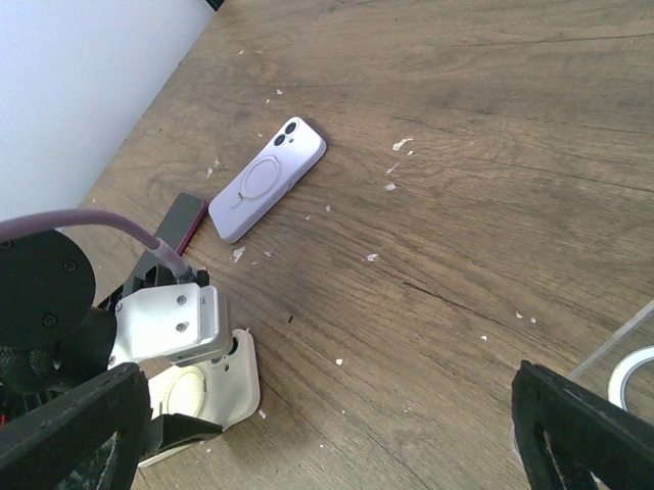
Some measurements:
**Question:** Measure the gap from the fingertips to the phone at column 296, row 147.
(A) 14.0 inches (B) 30.8 inches (C) 6.4 inches
**Answer:** (A)

